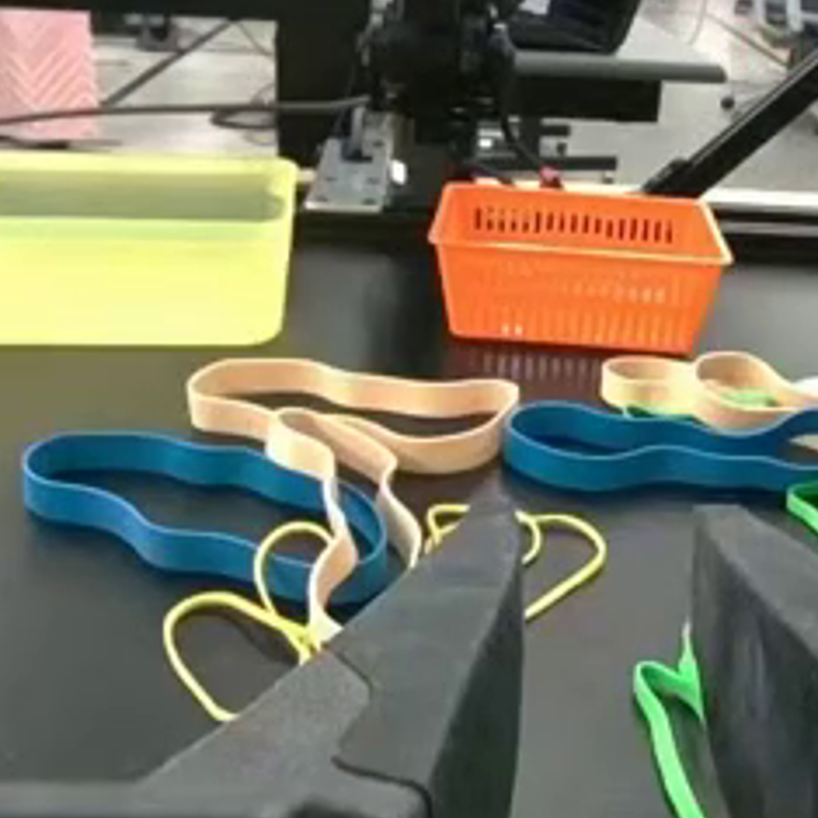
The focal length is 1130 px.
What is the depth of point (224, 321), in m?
0.564
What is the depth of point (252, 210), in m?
0.660
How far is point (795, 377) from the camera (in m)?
0.580
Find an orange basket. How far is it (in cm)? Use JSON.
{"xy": [579, 269], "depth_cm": 56.9}
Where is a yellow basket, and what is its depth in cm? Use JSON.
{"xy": [67, 245], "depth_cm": 53.4}
